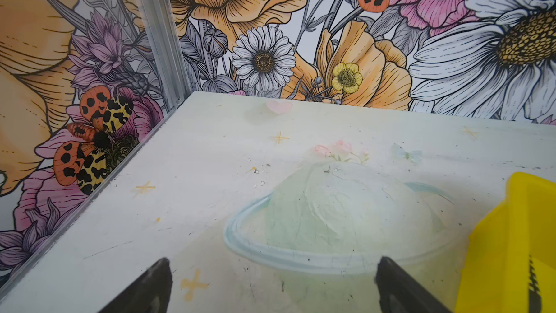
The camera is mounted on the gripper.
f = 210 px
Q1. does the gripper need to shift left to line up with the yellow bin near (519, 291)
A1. no

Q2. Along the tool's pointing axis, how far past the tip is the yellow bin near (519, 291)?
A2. 1.2 centimetres

